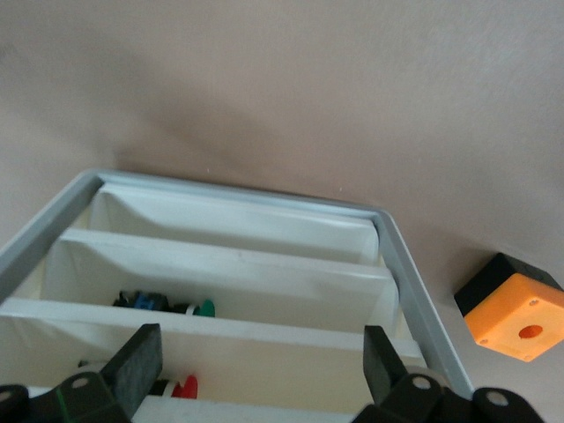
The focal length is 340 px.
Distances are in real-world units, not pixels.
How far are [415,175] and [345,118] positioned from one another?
3.44 inches

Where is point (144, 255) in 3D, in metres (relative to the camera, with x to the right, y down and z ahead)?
(-0.105, 0.030, 0.254)

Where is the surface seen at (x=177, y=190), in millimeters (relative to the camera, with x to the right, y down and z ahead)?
(-97, -22, 310)

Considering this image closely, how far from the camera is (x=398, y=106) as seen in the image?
280mm

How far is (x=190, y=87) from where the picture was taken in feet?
0.91

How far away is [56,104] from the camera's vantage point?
288 millimetres

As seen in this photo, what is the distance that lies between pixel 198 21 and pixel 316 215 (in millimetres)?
184

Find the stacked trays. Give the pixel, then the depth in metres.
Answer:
(229, 264), 0.257 metres

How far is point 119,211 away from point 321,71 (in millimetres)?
214

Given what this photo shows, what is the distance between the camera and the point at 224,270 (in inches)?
10.30

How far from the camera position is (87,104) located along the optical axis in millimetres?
287

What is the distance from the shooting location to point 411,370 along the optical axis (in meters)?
0.12

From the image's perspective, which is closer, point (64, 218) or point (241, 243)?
point (64, 218)

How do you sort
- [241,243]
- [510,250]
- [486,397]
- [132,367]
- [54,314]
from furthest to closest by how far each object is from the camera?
1. [510,250]
2. [241,243]
3. [54,314]
4. [132,367]
5. [486,397]

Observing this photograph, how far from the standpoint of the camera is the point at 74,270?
0.846ft

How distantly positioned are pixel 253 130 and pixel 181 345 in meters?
0.18

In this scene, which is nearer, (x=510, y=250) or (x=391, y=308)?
(x=391, y=308)

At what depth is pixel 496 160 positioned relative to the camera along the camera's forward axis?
303mm
